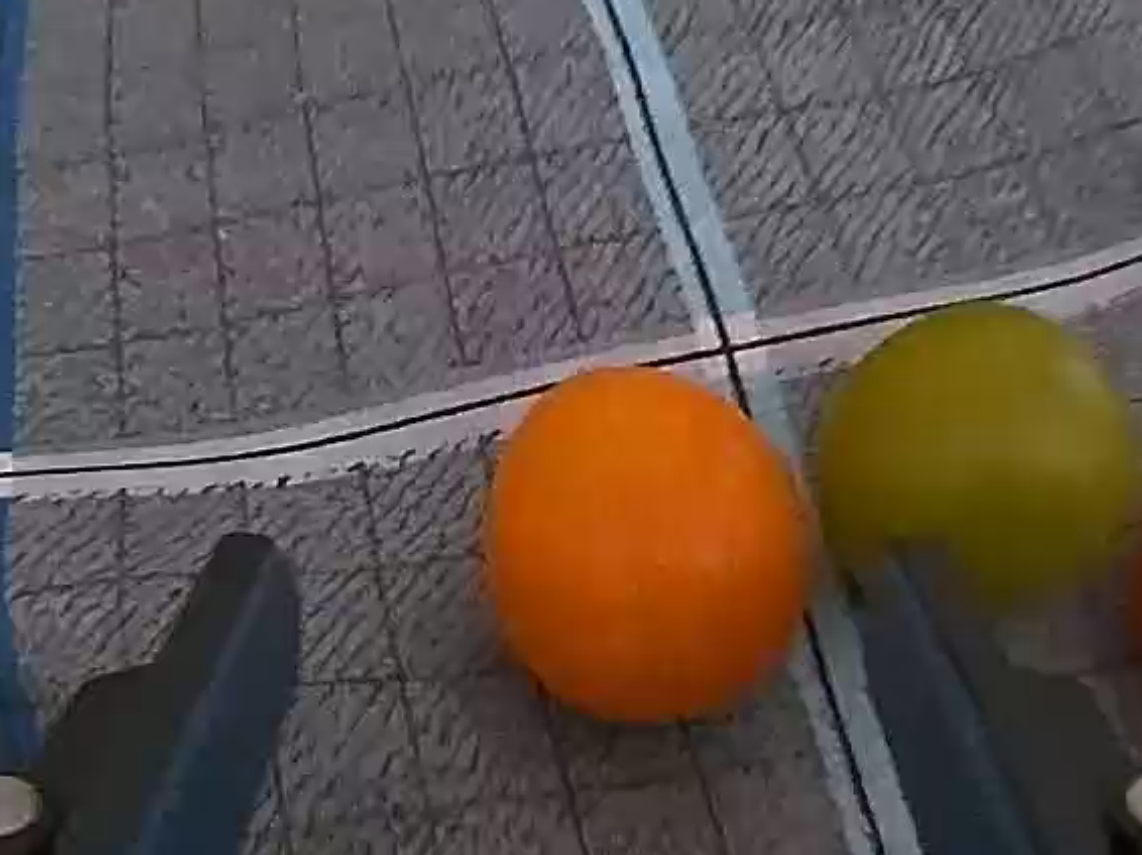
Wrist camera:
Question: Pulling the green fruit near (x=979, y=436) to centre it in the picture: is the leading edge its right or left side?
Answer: left

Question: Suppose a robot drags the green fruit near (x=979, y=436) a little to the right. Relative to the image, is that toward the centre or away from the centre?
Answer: away from the centre

